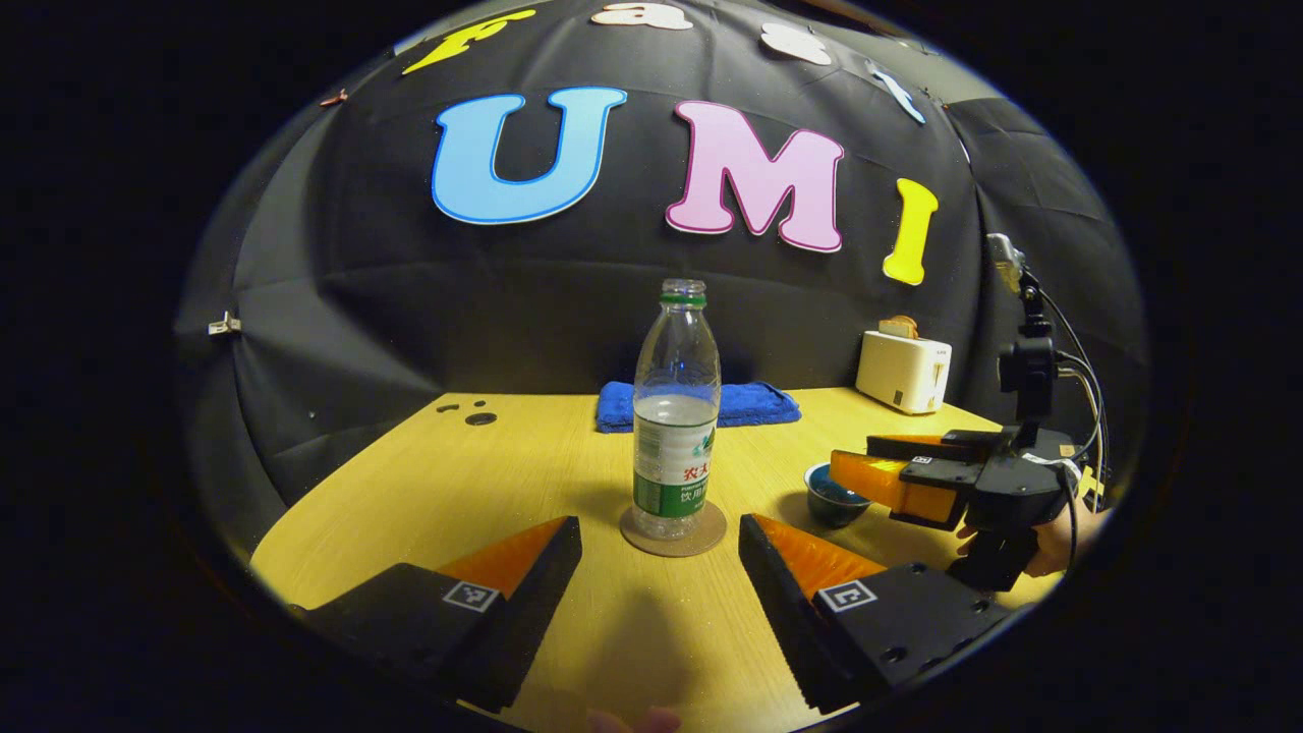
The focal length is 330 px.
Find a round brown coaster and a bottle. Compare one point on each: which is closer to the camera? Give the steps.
Round brown coaster: pixel (672, 548), depth ≈ 23.6 cm
Bottle: pixel (676, 380), depth ≈ 20.0 cm
Compare the depths: 20.0 < 23.6
Closer: bottle
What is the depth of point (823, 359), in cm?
64.6
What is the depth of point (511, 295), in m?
0.473
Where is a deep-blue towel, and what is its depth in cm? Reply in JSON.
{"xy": [757, 403], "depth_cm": 52.9}
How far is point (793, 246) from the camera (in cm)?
51.7
